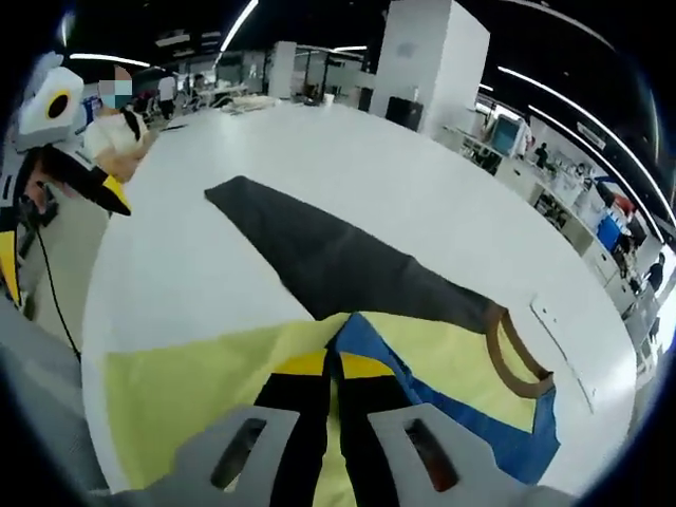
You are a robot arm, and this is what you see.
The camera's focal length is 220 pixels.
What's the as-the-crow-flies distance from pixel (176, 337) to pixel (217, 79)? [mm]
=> approximately 6390 mm
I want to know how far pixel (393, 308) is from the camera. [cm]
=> approximately 21.6 cm
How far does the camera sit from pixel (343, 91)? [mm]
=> approximately 4361 mm
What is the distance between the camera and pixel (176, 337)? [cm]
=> approximately 15.9 cm
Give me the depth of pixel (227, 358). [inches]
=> approximately 6.0 in
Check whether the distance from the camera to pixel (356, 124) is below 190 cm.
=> yes
